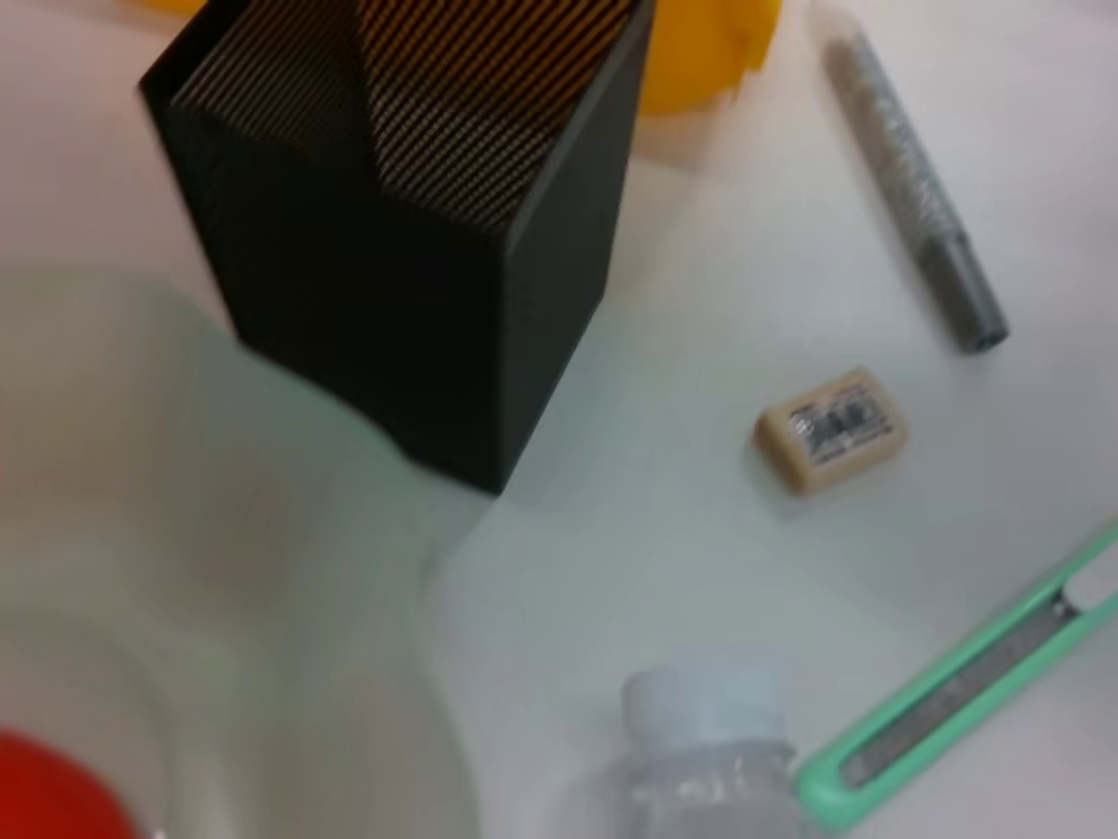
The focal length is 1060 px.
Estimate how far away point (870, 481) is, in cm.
27.8
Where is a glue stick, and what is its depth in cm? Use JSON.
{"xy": [912, 184], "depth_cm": 31.0}
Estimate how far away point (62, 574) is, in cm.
25.6
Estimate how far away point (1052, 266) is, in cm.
31.3
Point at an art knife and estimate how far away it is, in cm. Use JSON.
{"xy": [961, 682], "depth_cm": 25.0}
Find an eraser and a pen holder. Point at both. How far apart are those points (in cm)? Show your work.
Eraser: pixel (832, 429), depth ≈ 27.1 cm
Pen holder: pixel (402, 228), depth ≈ 18.5 cm
Gap across the image ≈ 10.4 cm
Depth gap = 27.1 - 18.5 = 8.6 cm
Distance = √(gap across the image² + depth gap²) = √(10.4² + 8.6²) = 13.5 cm
